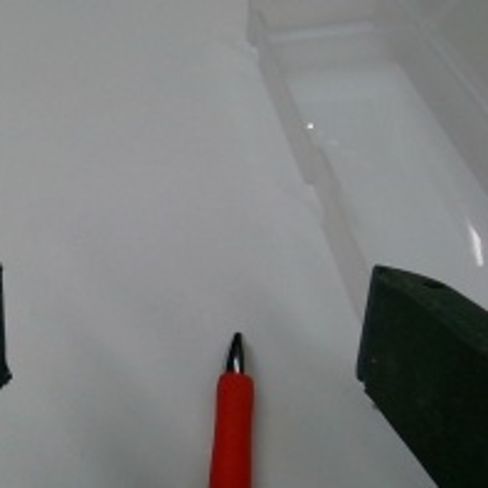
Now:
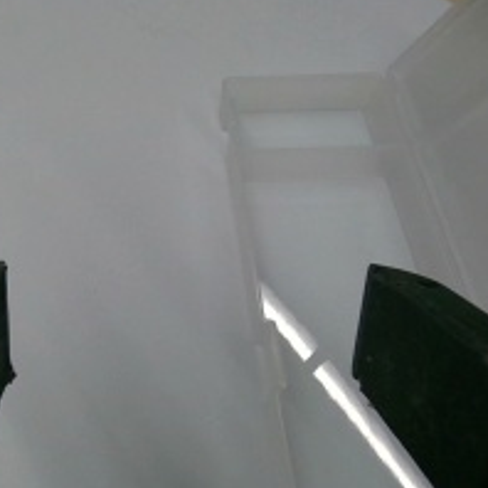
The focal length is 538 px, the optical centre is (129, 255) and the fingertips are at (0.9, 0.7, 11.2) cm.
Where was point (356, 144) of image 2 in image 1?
[368, 30]
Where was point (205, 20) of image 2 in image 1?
out of view
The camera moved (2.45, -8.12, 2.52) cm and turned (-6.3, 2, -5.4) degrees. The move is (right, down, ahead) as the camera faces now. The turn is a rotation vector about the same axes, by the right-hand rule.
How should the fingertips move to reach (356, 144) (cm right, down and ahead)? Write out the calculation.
Match in image 1: (368, 30)
Lens distortion: small
With the camera's turn undone = (368, 30) rotated by (6.3, -2, 5.4) degrees = (381, -15)
Shift in y = -15 - 144 = -159 px
Pixels from centre = -15 - 255 = -270 px
Depth = (focal length * move down - pixels from centre * move ahead) / shift = (538 * (-8.12) - (-270) * 2.52) / (-159) = (-4368.56 - (-680.4)) / (-159) = -3688.16 / (-159) = 23.2 cm
Right of the camera = (x - centre x) * depth / focal length = (356 - 129) * 23.2 / 538 = 9.8 cm
Down from the camera = (y - centre y) * depth / focal length = (144 - 255) * 23.2 / 538 = -4.8 cm
From the fingertips = (right, down, depth) - fingertips = (9.8, -4.8, 23.2) - (0.9, 0.7, 11.2) = (8.9, -5.5, 12.0) cm
Between the fingers? no
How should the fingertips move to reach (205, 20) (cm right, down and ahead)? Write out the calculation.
Match in image 1: out of view, so can't triangulate
Depth ≈ 28.6 cm
Right of the camera = (x - centre x) * depth / focal length = (205 - 129) * 28.6 / 538 = 4.0 cm
Down from the camera = (y - centre y) * depth / focal length = (20 - 255) * 28.6 / 538 = -12.5 cm
From the fingertips = (right, down, depth) - fingertips = (4.0, -12.5, 28.6) - (0.9, 0.7, 11.2) = (3.1, -13.2, 17.4) cm
Between the fingers? no
